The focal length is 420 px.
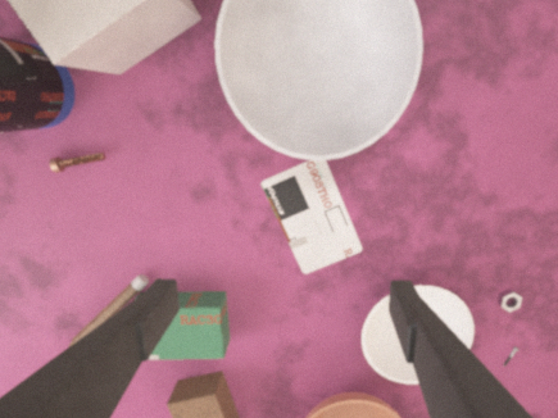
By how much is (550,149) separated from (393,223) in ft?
0.44

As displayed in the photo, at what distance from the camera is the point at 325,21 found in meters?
0.30

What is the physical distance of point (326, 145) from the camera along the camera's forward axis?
0.29 m

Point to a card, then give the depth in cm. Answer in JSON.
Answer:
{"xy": [312, 214], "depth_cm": 33.6}

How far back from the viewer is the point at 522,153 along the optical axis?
315 millimetres

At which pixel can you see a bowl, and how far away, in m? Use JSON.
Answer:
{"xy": [318, 46], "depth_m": 0.304}

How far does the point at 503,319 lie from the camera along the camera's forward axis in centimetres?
34.9

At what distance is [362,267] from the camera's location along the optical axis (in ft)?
1.13

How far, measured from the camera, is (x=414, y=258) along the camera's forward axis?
1.117ft

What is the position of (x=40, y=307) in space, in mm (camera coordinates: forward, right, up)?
(371, -205, -86)

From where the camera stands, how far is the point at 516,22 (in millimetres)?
295

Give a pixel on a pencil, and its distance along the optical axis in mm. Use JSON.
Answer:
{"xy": [113, 305], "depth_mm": 356}

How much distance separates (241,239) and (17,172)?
7.05 inches

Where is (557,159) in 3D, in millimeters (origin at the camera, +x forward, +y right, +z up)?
(314, 218, 38)

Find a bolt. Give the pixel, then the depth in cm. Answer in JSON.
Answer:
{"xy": [63, 164], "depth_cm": 33.1}

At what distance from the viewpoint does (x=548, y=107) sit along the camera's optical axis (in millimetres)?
306
